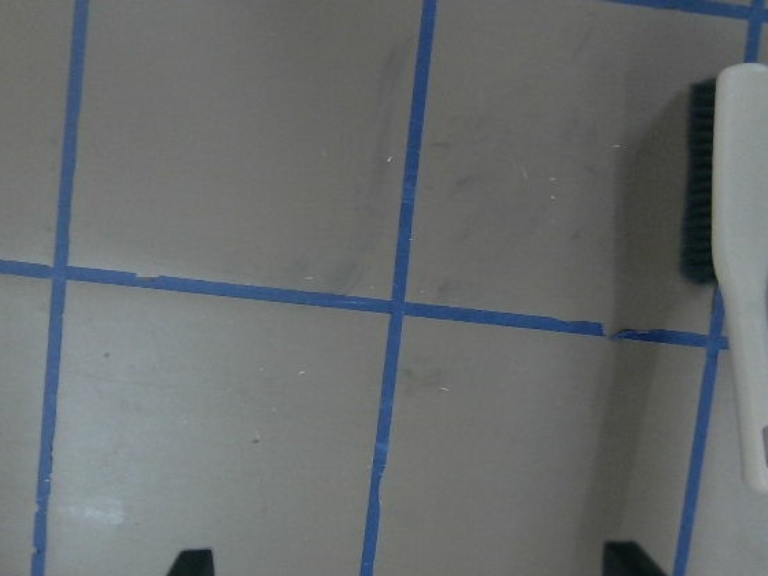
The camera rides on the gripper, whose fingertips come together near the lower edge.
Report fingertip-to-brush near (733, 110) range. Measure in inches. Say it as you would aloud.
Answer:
sixteen inches
